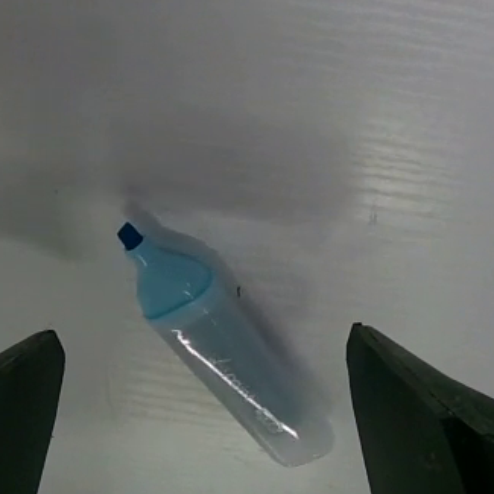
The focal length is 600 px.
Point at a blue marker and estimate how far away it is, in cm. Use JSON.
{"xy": [186, 303], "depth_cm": 16.2}
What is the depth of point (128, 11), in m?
0.131
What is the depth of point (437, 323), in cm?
18.5
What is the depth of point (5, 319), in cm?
18.3
